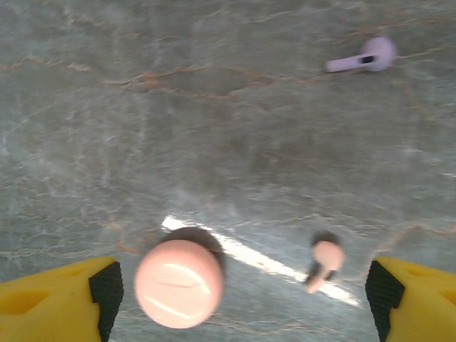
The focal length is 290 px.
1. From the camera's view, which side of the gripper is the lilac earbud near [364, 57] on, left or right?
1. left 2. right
2
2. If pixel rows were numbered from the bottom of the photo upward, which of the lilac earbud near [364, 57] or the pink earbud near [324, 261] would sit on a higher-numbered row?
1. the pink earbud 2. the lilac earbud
2
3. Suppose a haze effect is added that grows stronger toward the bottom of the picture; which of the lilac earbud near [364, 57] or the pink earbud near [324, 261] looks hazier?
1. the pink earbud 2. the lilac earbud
1
